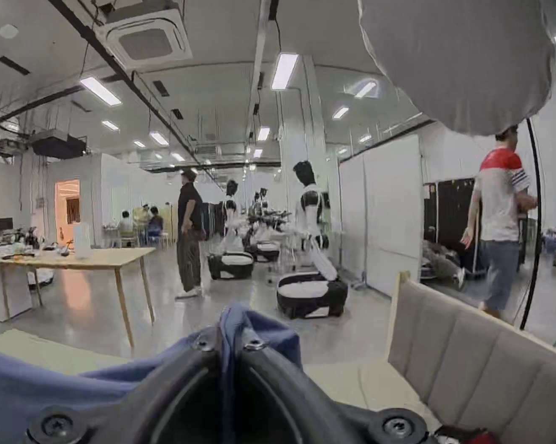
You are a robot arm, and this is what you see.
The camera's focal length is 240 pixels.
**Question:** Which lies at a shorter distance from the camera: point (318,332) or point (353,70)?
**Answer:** point (318,332)

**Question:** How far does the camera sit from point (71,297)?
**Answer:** 2.37 m

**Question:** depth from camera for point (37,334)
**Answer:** 1.29 m

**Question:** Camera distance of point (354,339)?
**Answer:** 1.83 m

